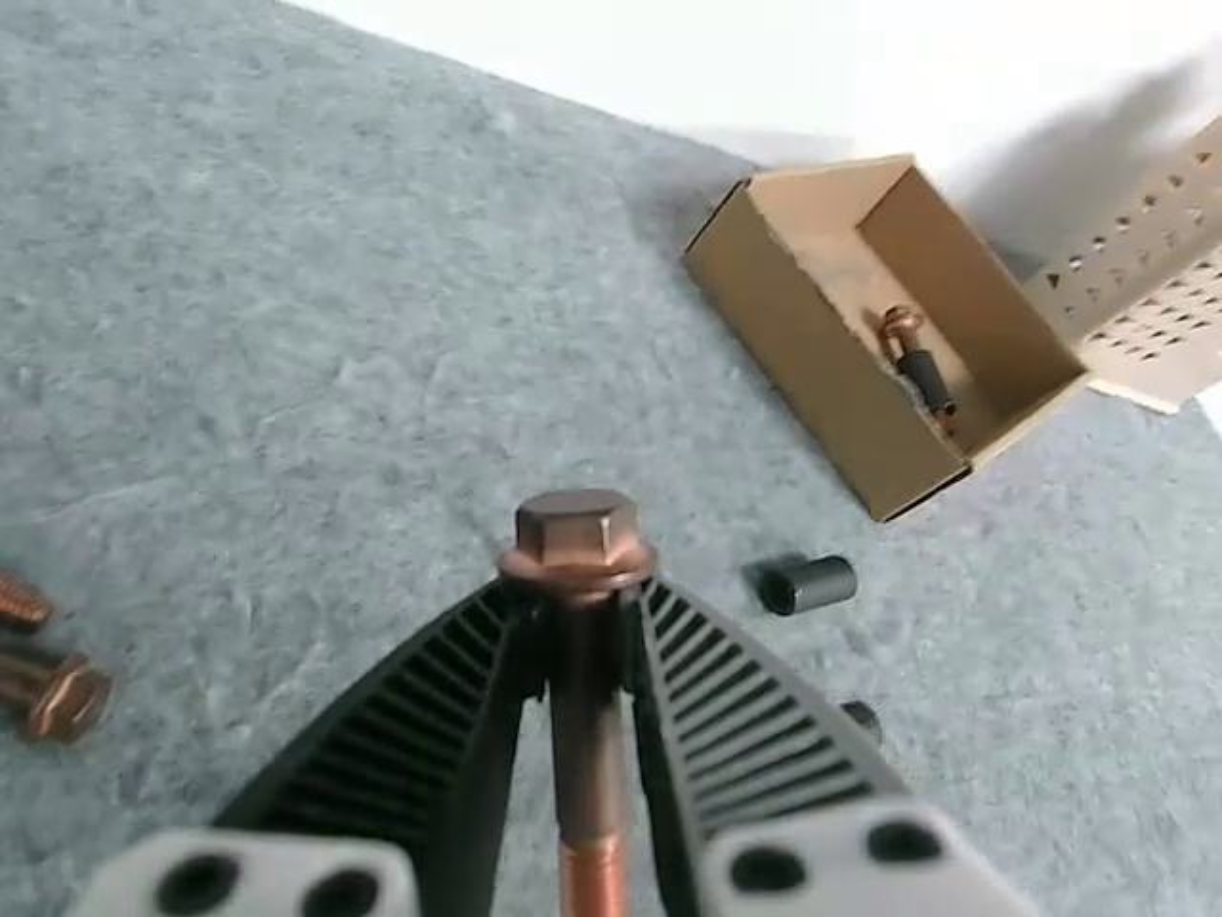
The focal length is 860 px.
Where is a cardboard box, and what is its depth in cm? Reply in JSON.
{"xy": [875, 211], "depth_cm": 48.3}
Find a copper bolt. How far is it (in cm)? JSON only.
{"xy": [27, 610], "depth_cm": 19.5}
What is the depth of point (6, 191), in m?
0.255
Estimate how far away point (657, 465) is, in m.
0.323
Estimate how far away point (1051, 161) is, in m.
0.528
